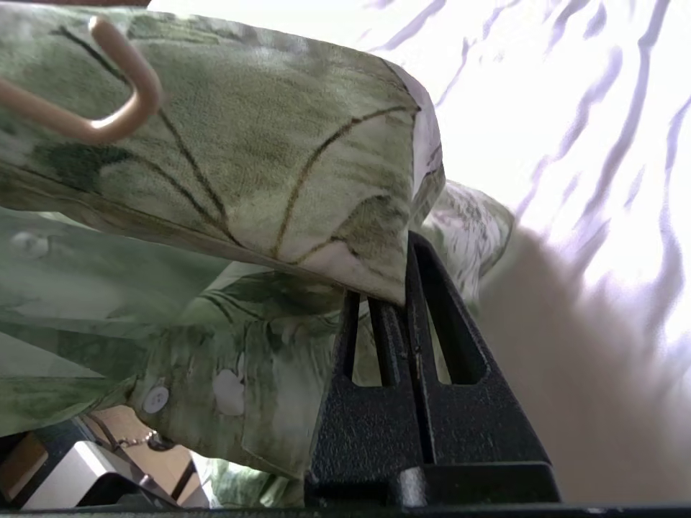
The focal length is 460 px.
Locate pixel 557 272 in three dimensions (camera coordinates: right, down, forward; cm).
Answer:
(16.3, 1.0, 35.2)

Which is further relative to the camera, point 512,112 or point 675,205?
point 512,112

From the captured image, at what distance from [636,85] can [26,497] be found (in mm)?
712

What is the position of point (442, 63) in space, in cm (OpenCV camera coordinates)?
(9.3, -18.7, 44.1)

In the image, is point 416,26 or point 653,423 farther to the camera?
point 416,26

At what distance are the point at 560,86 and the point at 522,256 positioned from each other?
0.151 meters

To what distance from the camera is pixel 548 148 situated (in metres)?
0.380

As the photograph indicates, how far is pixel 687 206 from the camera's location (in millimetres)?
327

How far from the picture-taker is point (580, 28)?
0.390 m

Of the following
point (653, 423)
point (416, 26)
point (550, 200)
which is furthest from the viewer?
point (416, 26)

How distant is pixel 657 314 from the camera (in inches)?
12.47

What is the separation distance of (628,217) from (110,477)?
55.0 cm

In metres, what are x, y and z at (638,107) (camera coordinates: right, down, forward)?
(0.230, -0.119, 0.355)

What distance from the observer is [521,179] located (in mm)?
383

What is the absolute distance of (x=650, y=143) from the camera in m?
0.346

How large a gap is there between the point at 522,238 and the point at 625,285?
3.21 inches

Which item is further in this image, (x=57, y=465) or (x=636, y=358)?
(x=57, y=465)

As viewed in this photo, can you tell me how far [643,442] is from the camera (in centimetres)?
30.0

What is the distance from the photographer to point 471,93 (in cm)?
42.2

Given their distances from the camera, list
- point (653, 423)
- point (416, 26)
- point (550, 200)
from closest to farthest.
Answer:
point (653, 423)
point (550, 200)
point (416, 26)

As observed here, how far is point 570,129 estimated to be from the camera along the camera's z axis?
0.376 metres

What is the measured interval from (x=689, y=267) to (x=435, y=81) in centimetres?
26.5

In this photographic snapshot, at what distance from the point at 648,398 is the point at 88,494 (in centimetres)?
52.3
